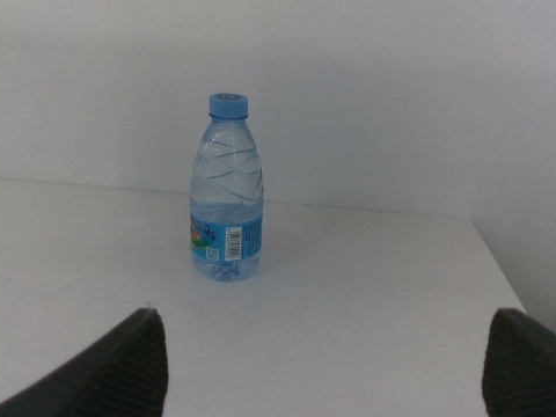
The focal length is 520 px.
(1) What distance is the point at <217, 29> from the camera at (centimeters)? Tell me briefly.
Solution: I'd estimate 57.9 centimeters.
(2) What distance is the point at <222, 389> from the camera at (centimeters)? Tell me briefly.
Solution: I'd estimate 36.3 centimeters.
(3) What distance is the point at <525, 280> from the camera at (centimeters)? Tell me briefly.
Solution: I'd estimate 69.0 centimeters.
(4) What distance is the point at <367, 255> from the camera at (centimeters)? Tell me briefly.
Solution: I'd estimate 55.2 centimeters.
